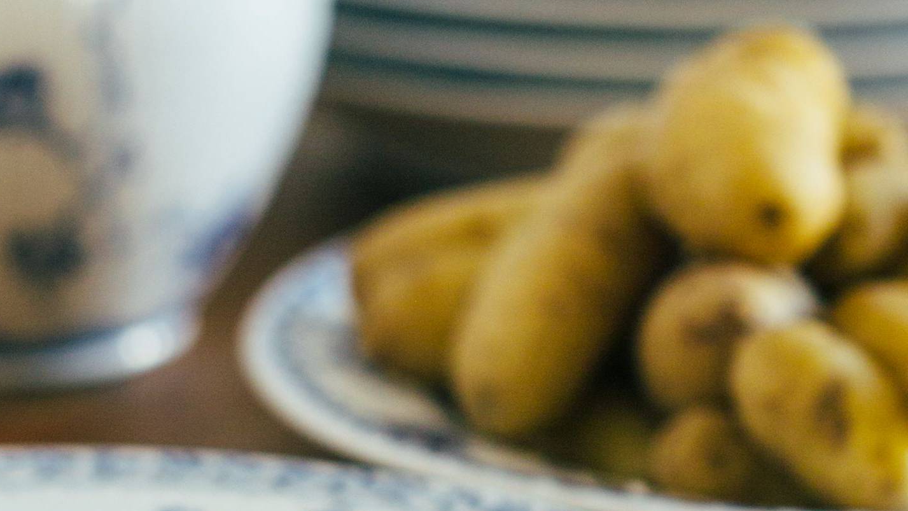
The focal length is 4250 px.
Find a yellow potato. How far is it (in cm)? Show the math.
Location: (557, 289)
Endpoints: (484, 432), (641, 126)
Span in pixels = √((641 - 484)² + (432 - 126)²) = 344 px
Actual span ≈ 8.5 cm
Distance = focal length × actual span / span in pixels = 4250 × 8.5 / 344 = 105.0 cm
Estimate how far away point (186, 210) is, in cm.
115.9
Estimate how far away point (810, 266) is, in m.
1.05
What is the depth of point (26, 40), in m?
1.11
